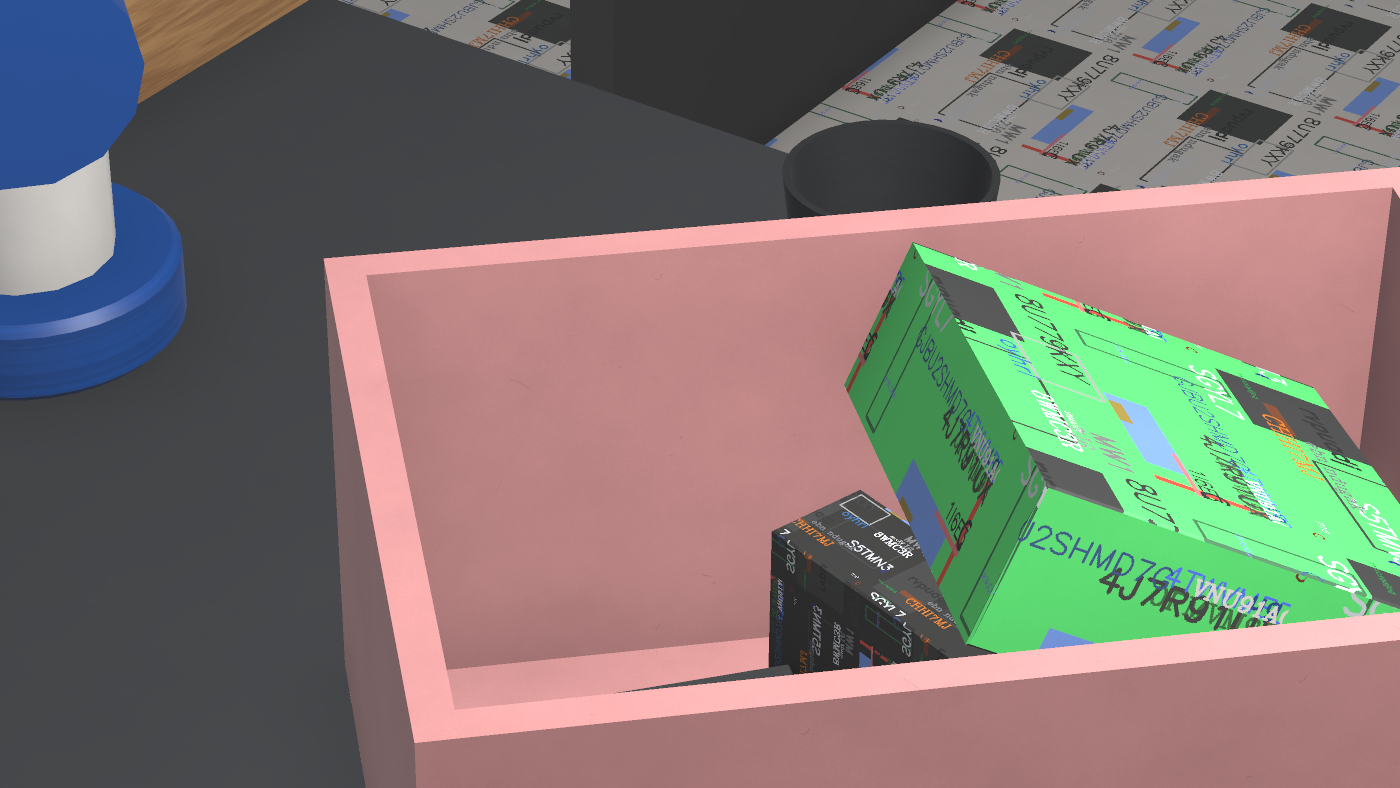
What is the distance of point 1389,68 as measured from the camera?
3635 mm

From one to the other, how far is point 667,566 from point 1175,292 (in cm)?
20.2

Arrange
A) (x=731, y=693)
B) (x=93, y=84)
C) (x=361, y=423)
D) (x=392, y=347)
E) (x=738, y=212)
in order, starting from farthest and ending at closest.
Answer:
(x=738, y=212), (x=93, y=84), (x=392, y=347), (x=361, y=423), (x=731, y=693)

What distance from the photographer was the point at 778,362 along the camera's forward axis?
51.74 inches

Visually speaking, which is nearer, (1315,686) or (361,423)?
(1315,686)

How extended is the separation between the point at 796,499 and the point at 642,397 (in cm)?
7.4

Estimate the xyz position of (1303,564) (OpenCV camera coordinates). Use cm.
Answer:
(18.2, 5.1, 115.7)

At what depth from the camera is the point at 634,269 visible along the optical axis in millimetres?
1283

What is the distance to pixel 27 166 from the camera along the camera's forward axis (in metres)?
1.459

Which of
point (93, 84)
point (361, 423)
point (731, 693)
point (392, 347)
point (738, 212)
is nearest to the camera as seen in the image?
point (731, 693)

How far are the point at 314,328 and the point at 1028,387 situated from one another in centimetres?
43.8

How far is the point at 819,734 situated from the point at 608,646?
29.1 cm

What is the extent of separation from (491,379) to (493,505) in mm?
52

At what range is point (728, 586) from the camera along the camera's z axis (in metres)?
1.363

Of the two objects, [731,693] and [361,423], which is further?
[361,423]

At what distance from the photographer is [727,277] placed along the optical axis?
1291mm

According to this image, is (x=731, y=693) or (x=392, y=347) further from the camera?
(x=392, y=347)

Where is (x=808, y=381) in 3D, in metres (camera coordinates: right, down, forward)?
(0.037, -0.004, 1.321)

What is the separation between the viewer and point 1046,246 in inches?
51.48

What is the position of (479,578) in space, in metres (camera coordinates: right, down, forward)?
(-0.077, 0.065, 1.342)

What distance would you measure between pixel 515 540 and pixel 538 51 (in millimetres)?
2344

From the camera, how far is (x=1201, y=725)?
3.639 ft

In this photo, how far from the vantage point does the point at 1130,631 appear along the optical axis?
3.766 ft
